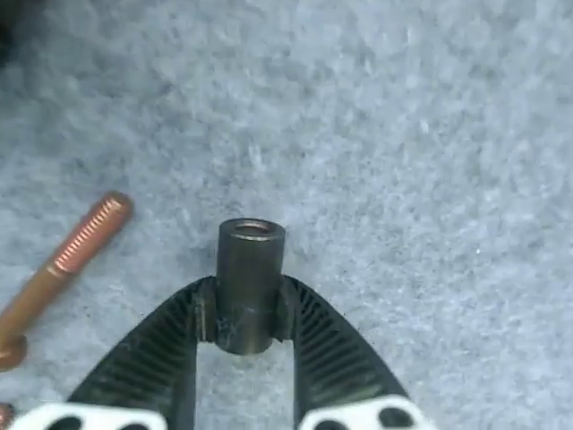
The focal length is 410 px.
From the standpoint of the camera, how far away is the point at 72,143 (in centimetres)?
11.5

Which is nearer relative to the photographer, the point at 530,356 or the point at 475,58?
the point at 475,58

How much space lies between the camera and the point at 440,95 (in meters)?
0.109

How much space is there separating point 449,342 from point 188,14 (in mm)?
127

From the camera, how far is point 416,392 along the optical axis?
143mm

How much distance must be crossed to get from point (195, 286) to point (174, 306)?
12mm

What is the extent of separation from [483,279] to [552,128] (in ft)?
0.158

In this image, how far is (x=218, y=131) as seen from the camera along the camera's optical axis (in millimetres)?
113

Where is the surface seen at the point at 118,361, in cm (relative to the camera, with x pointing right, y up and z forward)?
(-3.4, -3.2, 8.7)

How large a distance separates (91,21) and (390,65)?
78 millimetres

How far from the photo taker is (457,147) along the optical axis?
0.373 ft

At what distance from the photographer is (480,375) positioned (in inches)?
5.51

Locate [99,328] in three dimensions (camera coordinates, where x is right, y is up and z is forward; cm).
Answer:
(-5.9, -3.9, 13.5)

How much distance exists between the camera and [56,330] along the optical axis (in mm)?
136

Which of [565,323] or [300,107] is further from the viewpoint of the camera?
[565,323]

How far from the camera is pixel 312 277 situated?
5.07 inches

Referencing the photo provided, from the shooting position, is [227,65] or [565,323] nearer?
[227,65]
